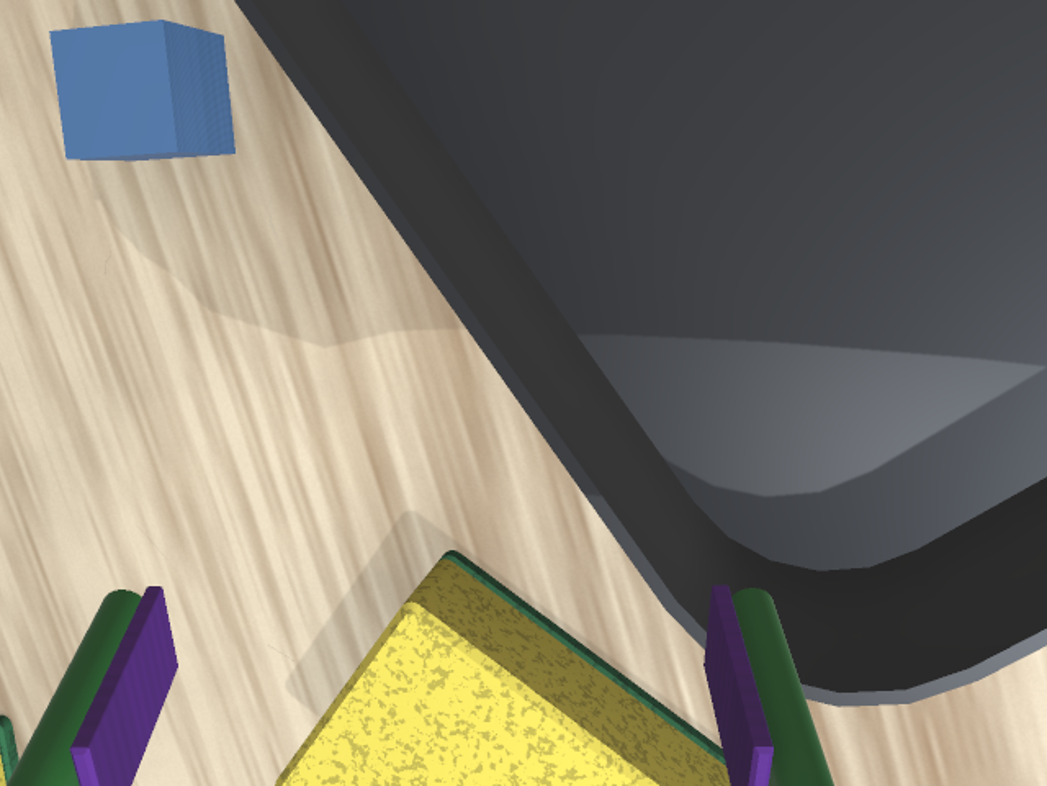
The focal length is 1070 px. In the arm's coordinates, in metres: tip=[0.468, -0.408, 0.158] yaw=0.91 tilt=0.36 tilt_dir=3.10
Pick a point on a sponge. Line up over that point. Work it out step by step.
Sponge: pixel (494, 704)
Spot straight below the gripper: (590, 407)
Error right in the picture: about -0.016 m
Error up in the picture: about -0.063 m
Picture right, in the arm's axes = (cos(yaw), sin(yaw)) = (cos(0.91), sin(0.91)) = (0.614, 0.790)
Picture up, in the arm's axes = (-sin(yaw), cos(yaw)) = (-0.790, 0.614)
Move = error right * picture right + error up * picture up = -0.016 * (0.614, 0.790) + (-0.063) * (-0.790, 0.614) = (0.040, -0.051) m
Target = tip + move = (0.468, -0.408) + (0.040, -0.051) = (0.508, -0.459) m
Distance to move = sqrt(0.040^2 + (-0.051)^2) = 0.065 m
Lined up before moving (within 0.02 m)? 0.065 >= 0.02, so no
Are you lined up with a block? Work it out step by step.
Block: pixel (143, 92)
Spot straight below the gripper: (590, 407)
Error right in the picture: about -0.100 m
Error up in the picture: about 0.076 m
Picture right, in the arm's axes = (cos(yaw), sin(yaw)) = (cos(0.91), sin(0.91)) = (0.614, 0.790)
Picture up, in the arm's axes = (-sin(yaw), cos(yaw)) = (-0.790, 0.614)
Move = error right * picture right + error up * picture up = -0.100 * (0.614, 0.790) + 0.076 * (-0.790, 0.614) = (-0.121, -0.032) m
Target = tip + move = (0.468, -0.408) + (-0.121, -0.032) = (0.347, -0.440) m
Distance to move = sqrt((-0.121)^2 + (-0.032)^2) = 0.125 m
Lined up (within 0.02 m)? 0.125 >= 0.02, so no
